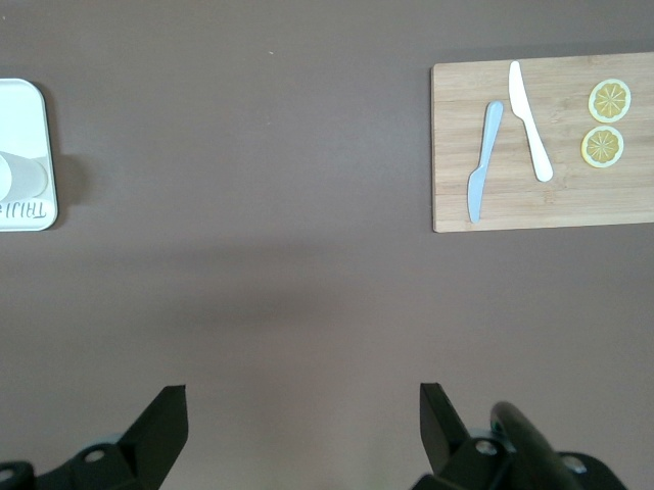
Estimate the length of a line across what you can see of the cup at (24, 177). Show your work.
Actual span ≈ 6.1 cm
Opposite edges: (24, 157), (24, 199)
Span in pixels = 199 − 157 = 42 px
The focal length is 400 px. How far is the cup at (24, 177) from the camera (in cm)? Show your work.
Distance from the camera = focal length × actual span ÷ span in pixels = 400 × 6.1 ÷ 42 = 58.1 cm
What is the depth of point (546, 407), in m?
0.643
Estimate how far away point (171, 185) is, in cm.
59.5
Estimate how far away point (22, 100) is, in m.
0.572
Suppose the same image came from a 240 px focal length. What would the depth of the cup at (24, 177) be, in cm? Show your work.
Distance from the camera = focal length × actual span ÷ span in pixels = 240 × 6.1 ÷ 42 = 34.9 cm
